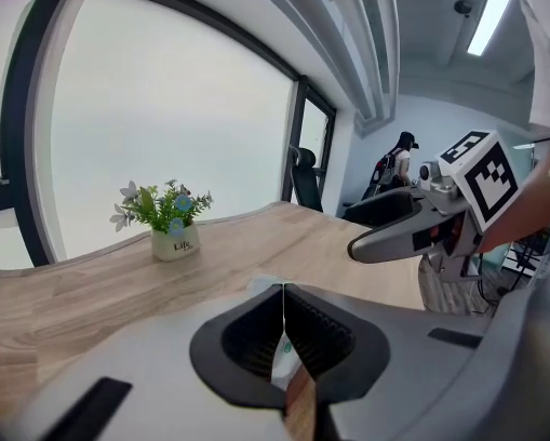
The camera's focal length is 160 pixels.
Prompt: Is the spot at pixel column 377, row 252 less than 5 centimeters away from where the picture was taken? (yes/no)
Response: No.

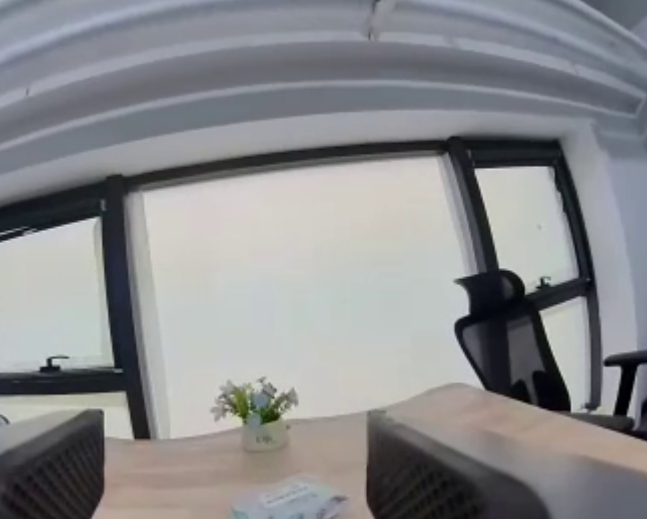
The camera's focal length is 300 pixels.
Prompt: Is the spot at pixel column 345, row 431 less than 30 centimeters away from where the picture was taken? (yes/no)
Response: No.

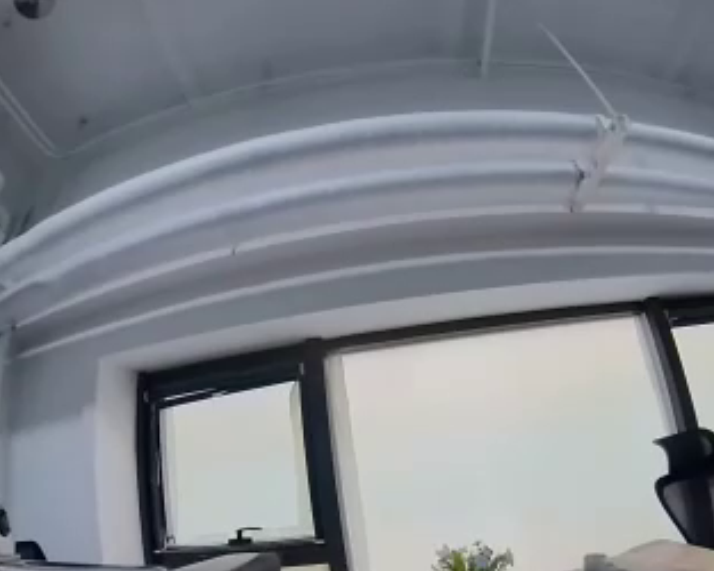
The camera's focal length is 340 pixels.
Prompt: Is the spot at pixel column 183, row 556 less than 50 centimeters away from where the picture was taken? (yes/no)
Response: No.

